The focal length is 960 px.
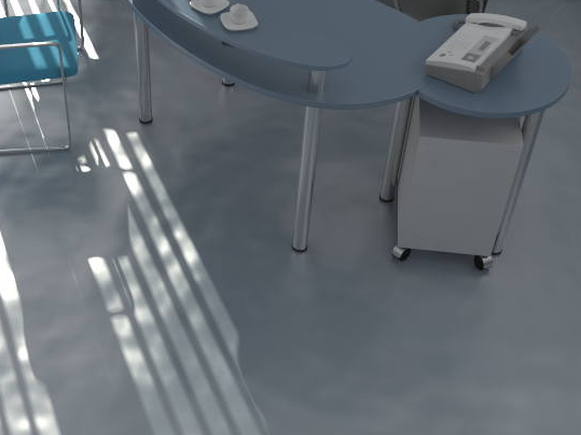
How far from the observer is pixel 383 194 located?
158 inches

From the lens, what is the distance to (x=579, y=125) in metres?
4.52

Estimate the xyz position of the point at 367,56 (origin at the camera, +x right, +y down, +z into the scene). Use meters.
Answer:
(0.27, -0.57, 3.45)

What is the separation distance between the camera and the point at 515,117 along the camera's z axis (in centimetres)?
349

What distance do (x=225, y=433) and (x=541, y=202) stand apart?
5.77 feet

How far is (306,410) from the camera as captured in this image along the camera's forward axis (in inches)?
127

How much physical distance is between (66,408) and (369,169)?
1.73m

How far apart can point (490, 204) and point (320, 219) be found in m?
0.71

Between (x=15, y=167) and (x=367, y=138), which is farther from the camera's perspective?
(x=367, y=138)

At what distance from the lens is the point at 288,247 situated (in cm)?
380

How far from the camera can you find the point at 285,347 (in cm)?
342

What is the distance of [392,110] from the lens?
178 inches

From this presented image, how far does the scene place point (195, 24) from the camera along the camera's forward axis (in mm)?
3302

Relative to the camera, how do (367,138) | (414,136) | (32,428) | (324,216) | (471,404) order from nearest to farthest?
(32,428) < (471,404) < (414,136) < (324,216) < (367,138)

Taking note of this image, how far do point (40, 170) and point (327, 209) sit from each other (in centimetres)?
124

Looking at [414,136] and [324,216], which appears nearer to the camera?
[414,136]

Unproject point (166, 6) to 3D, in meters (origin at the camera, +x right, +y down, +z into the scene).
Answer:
(-0.44, -0.75, 3.39)

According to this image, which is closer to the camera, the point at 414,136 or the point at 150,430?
the point at 150,430

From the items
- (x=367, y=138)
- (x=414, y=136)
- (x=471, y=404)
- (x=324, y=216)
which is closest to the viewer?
(x=471, y=404)

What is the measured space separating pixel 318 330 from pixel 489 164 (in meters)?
0.84

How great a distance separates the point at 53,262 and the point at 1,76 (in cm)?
84

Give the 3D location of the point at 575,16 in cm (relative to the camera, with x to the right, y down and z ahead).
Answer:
(148, -105, 523)

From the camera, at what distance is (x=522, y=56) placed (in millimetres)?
3507
